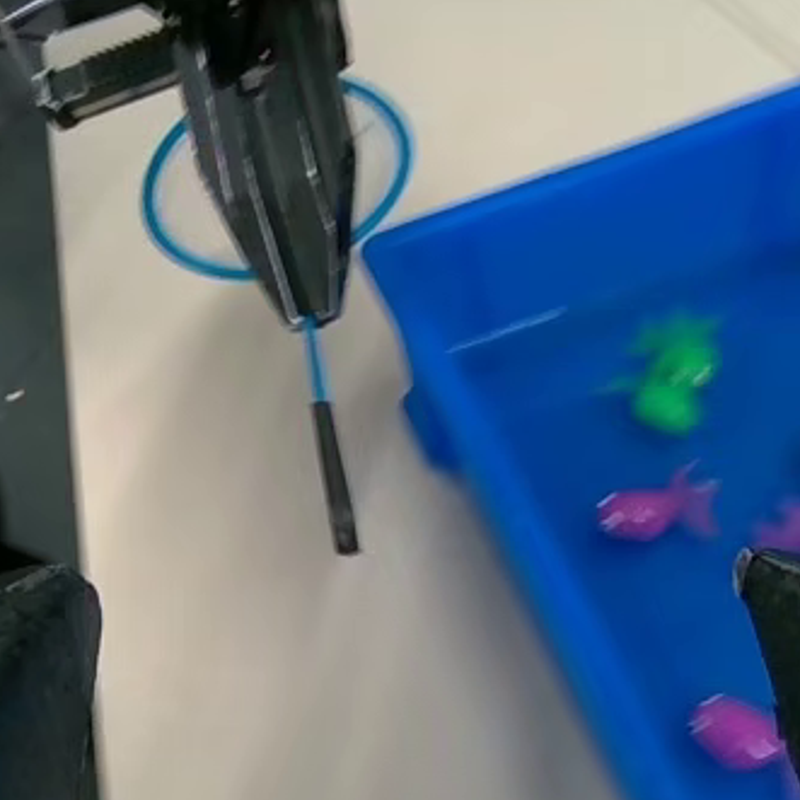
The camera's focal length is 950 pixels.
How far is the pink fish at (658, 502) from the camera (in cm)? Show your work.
Physical size ≈ 3.7 cm
Opposite edges: (597, 507), (712, 498)
Size in the image = √((712 − 597)² + (507 − 498)²) = 115 px
Depth = focal length × physical size / size in the image = 950 × 3.7 / 115 = 30.6 cm
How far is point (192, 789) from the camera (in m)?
0.299
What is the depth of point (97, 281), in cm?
48.2
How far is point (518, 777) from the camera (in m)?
0.273
